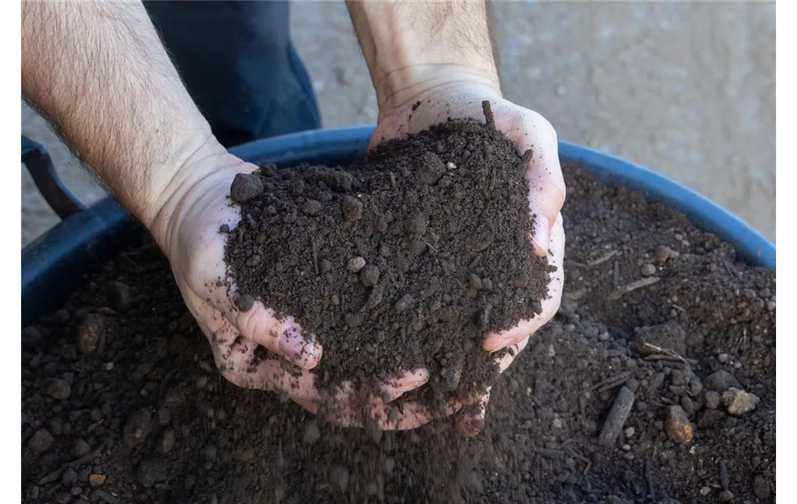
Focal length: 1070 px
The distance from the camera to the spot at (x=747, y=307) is 62 cm.
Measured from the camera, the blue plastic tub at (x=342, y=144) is 68 cm away.
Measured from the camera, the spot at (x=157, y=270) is 66 cm away.
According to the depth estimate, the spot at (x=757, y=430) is 58 cm from the camera.
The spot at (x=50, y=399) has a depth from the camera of 61 cm.
